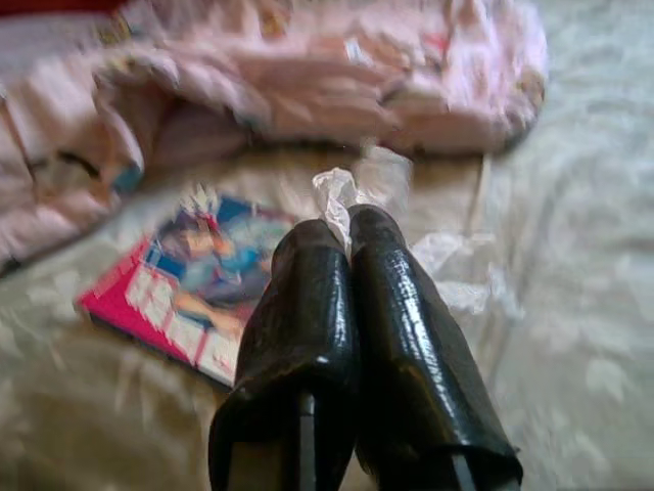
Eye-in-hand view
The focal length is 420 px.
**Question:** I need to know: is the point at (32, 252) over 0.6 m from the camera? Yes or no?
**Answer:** no

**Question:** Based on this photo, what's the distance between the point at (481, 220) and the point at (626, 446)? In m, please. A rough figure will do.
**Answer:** 0.20 m

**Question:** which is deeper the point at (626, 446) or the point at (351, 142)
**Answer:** the point at (351, 142)

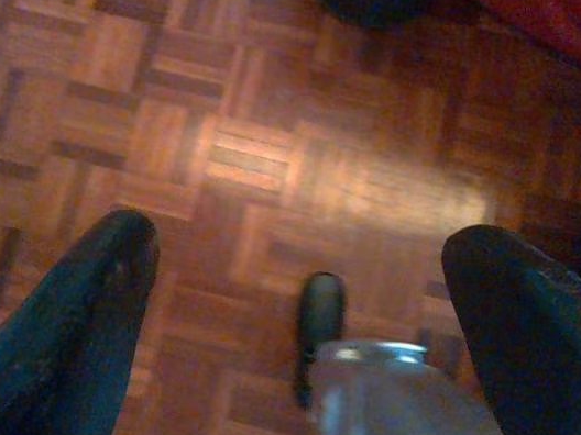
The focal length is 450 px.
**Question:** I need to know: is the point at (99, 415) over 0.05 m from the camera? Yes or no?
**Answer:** yes

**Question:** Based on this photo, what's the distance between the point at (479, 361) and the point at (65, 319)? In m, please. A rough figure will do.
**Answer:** 0.08 m

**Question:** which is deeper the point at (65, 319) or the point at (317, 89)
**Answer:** the point at (317, 89)

